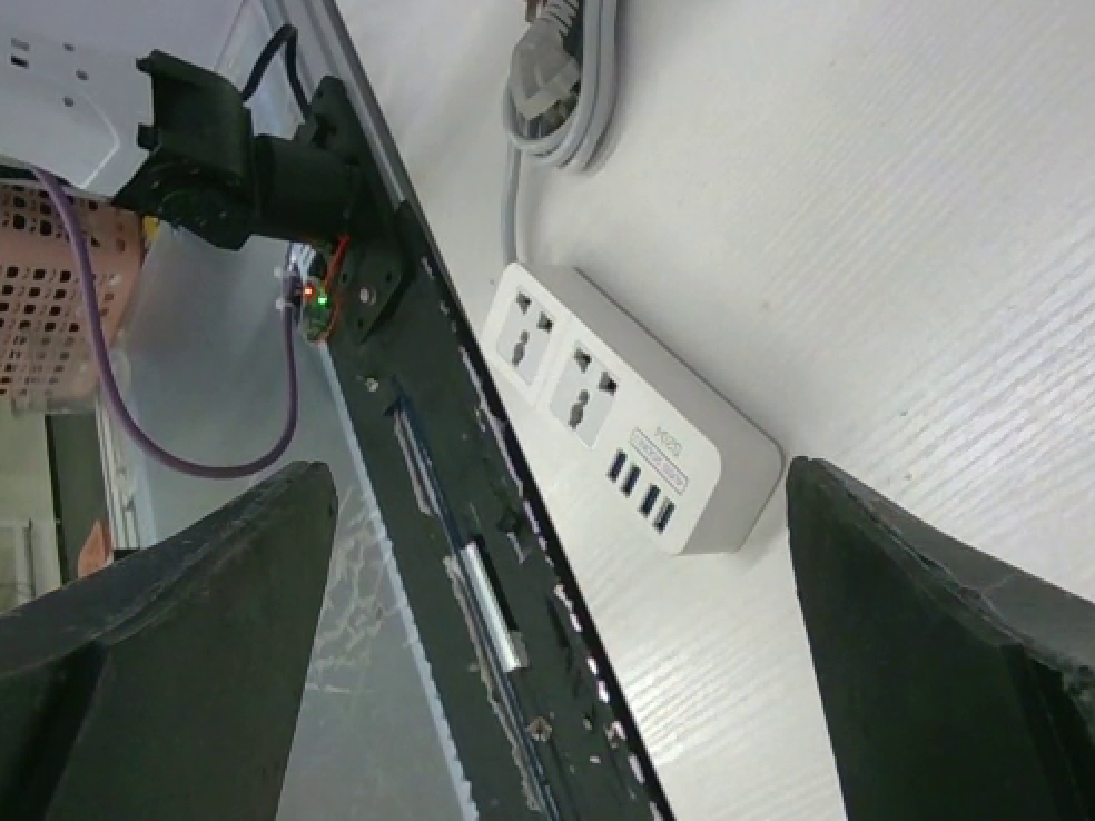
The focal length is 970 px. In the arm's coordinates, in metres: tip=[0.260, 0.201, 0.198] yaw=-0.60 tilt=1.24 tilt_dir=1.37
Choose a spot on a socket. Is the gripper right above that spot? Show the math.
Socket: at (677, 454)
Spot straight below the gripper: (1061, 499)
Error right in the image ≈ -0.119 m
Error up in the image ≈ 0.018 m
Image right, in the arm's axes = (cos(yaw), sin(yaw)) = (cos(-0.60), sin(-0.60)) = (0.825, -0.565)
Image up, in the arm's axes = (-sin(yaw), cos(yaw)) = (0.565, 0.825)
Move = error right × image right + error up × image up = -0.119 × (0.825, -0.565) + 0.018 × (0.565, 0.825) = (-0.088, 0.082) m
Target = tip + move = (0.260, 0.201) + (-0.088, 0.082) = (0.172, 0.283) m
Length of the move = √((-0.088)² + 0.082²) = 0.120 m
Lined up (within 0.02 m)? 0.120 ≥ 0.02, so no
